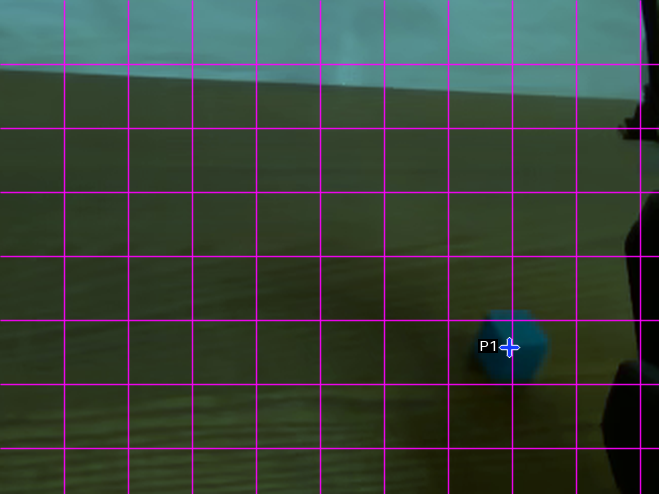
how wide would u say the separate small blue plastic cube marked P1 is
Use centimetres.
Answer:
3.9
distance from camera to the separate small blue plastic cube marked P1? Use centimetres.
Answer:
34.5
